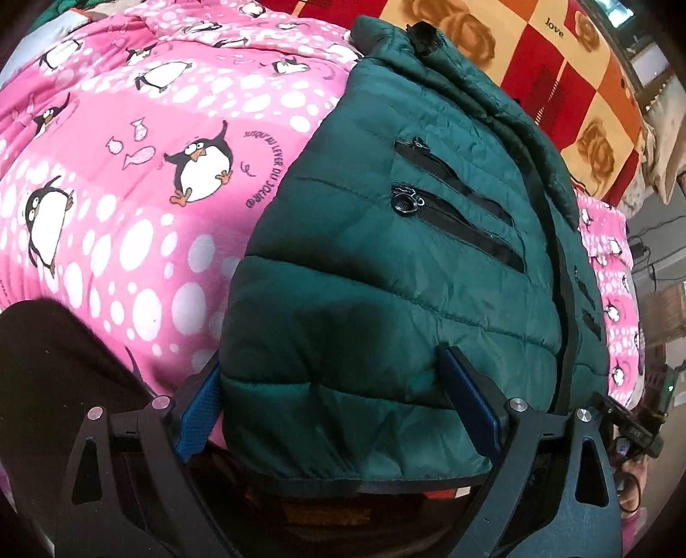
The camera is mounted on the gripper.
> Pick the farther one: point (x=224, y=160) or point (x=317, y=476). Answer in JSON.
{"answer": "point (x=224, y=160)"}
> Tell me the distance from the viewpoint to the pink penguin blanket near (x=129, y=193). Report lengths in mm. Answer in JSON.
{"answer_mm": 104}
> How far off is the dark green puffer jacket near (x=407, y=279) from whoever took this picture (mm)? Answer in JSON.
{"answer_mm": 111}
> Identify the one closer to the camera: point (x=448, y=414) or point (x=209, y=136). Answer in JSON.
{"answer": "point (x=448, y=414)"}
> delta depth point (x=529, y=203) vs point (x=298, y=444) (mm)? Answer in JSON.
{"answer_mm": 125}
> What's the range from the camera to point (x=280, y=360) (mm)? Answer in JSON.
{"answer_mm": 88}
